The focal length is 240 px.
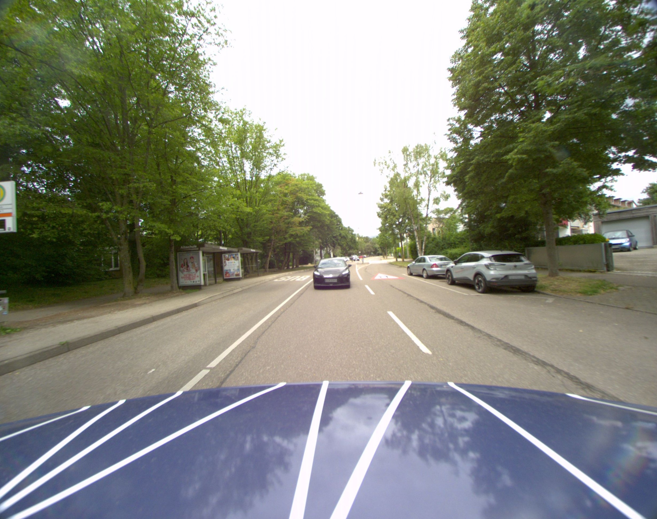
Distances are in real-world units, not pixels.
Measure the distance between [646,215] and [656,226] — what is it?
38.4 inches

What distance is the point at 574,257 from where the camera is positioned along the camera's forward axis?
42.0ft

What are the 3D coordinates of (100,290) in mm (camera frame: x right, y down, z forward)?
(-13443, 1830, 14285)

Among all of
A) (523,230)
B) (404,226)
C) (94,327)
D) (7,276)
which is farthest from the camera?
(404,226)

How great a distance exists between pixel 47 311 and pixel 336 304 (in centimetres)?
1153

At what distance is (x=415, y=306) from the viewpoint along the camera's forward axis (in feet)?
26.0

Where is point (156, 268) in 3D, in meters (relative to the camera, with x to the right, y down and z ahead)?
(-14.39, 0.78, 20.28)

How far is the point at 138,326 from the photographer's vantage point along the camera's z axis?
6.04 m

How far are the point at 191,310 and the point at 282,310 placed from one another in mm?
3050

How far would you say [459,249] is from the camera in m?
24.4

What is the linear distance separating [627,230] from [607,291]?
17.6 metres

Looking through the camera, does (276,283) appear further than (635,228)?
No

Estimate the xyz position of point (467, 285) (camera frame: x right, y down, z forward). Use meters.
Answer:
(5.66, 1.09, 9.99)

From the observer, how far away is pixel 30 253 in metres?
11.5

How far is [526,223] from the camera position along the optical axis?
15.6 meters

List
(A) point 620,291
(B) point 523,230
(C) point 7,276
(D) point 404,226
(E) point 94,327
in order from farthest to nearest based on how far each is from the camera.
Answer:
(D) point 404,226, (B) point 523,230, (C) point 7,276, (A) point 620,291, (E) point 94,327

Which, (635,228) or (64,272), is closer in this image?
(64,272)

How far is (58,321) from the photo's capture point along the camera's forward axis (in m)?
7.49

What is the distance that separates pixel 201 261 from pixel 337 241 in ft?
149

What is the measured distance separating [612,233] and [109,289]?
36.4 meters

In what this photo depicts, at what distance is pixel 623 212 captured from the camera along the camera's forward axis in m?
18.8

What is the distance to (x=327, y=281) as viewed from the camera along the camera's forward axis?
12.2 m

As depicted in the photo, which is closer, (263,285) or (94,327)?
(94,327)
